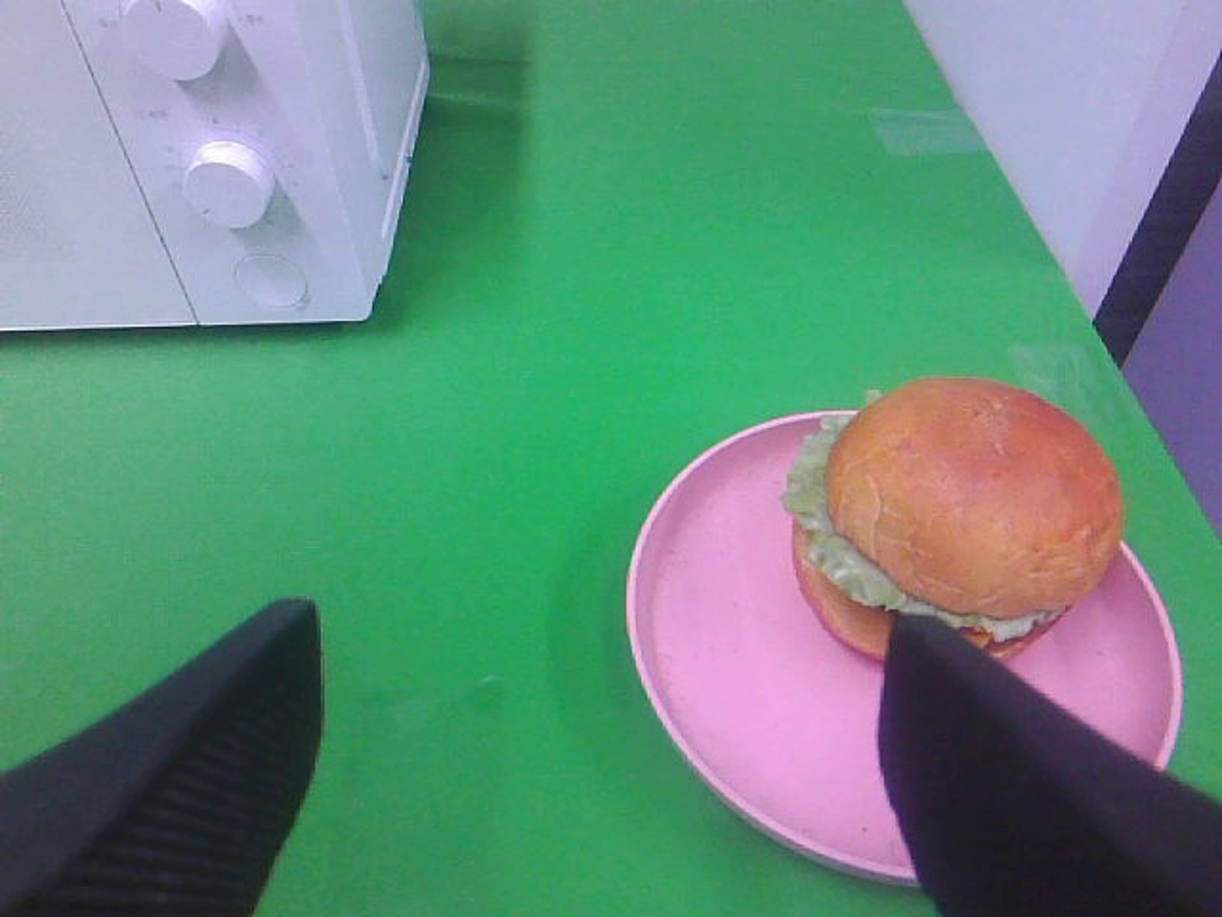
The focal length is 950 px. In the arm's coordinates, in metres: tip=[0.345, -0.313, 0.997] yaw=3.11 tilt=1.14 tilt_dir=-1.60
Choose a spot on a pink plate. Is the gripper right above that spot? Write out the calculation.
Pink plate: at (736, 669)
Where the gripper would land: below the image
Offset right in the image ≈ 0.055 m
Offset up in the image ≈ 0.131 m
Image right, in the arm's axes = (cos(yaw), sin(yaw)) = (cos(3.11), sin(3.11)) = (-1.000, 0.032)
Image up, in the arm's axes = (-sin(yaw), cos(yaw)) = (-0.032, -1.000)
Move = offset right × image right + offset up × image up = 0.055 × (-1.000, 0.032) + 0.131 × (-0.032, -1.000) = (-0.059, -0.129) m
Target = tip + move = (0.345, -0.313) + (-0.059, -0.129) = (0.286, -0.442) m
Distance to move = √((-0.059)² + (-0.129)²) = 0.142 m
Lined up (within 0.02 m)? 0.142 ≥ 0.02, so no
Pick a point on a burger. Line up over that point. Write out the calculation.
Burger: at (965, 505)
Where the gripper would land: below the image
Offset right in the image ≈ 0.123 m
Offset up in the image ≈ 0.142 m
Image right, in the arm's axes = (cos(yaw), sin(yaw)) = (cos(3.11), sin(3.11)) = (-1.000, 0.032)
Image up, in the arm's axes = (-sin(yaw), cos(yaw)) = (-0.032, -1.000)
Move = offset right × image right + offset up × image up = 0.123 × (-1.000, 0.032) + 0.142 × (-0.032, -1.000) = (-0.128, -0.138) m
Target = tip + move = (0.345, -0.313) + (-0.128, -0.138) = (0.217, -0.451) m
Distance to move = √((-0.128)² + (-0.138)²) = 0.188 m
Lined up before moving (within 0.02 m)? 0.188 ≥ 0.02, so no
